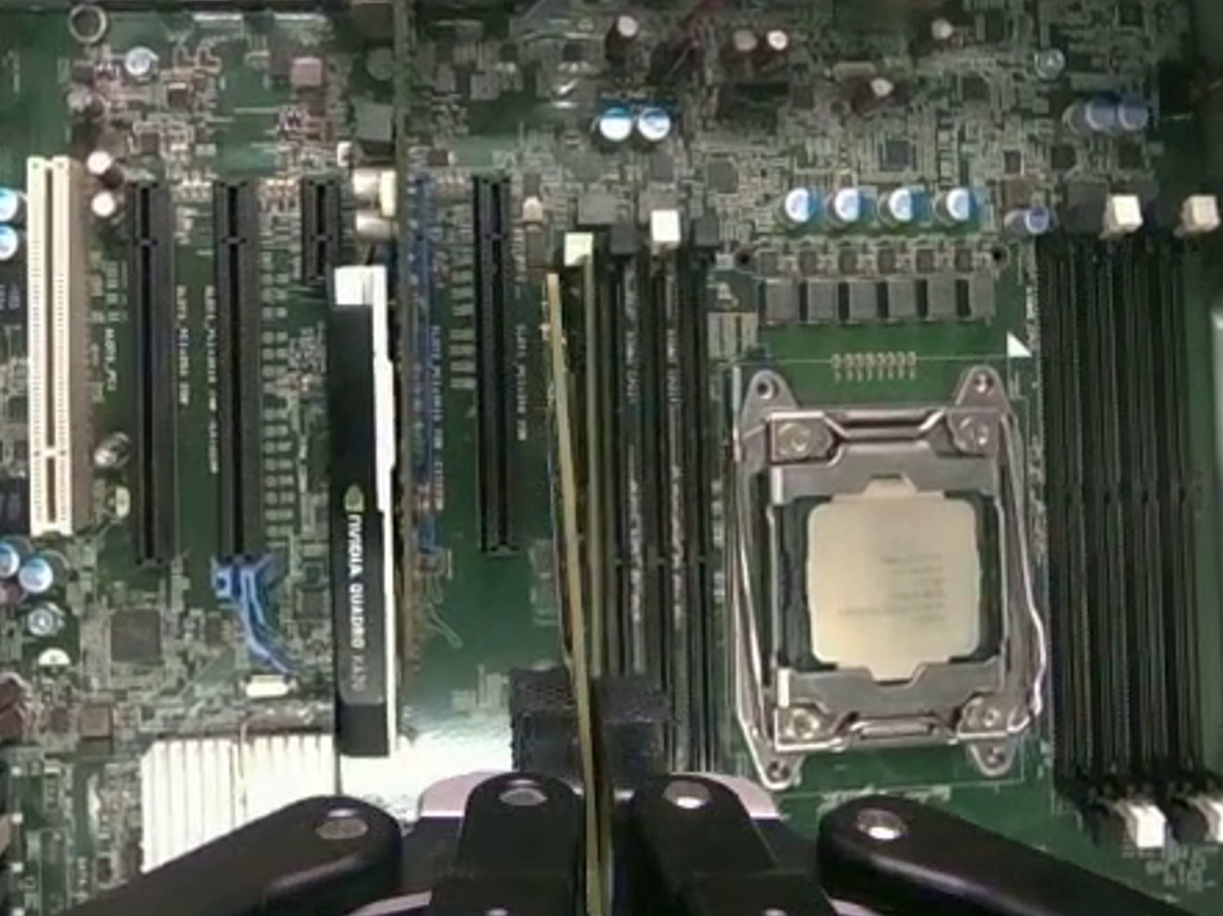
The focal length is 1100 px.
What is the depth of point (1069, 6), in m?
0.284
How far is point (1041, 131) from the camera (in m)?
0.281
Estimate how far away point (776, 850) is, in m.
0.105
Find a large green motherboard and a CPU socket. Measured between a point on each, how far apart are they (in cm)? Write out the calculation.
Large green motherboard: pixel (471, 159), depth: about 27.0 cm
CPU socket: pixel (889, 629), depth: about 26.6 cm
Difference in the image plane: about 15.4 cm
Depth difference = 27.0 - 26.6 = 0.4 cm
Straight-line distance = sqrt(difference in the image plane^2 + depth difference^2) = sqrt(15.4^2 + 0.4^2) = 15.4 cm
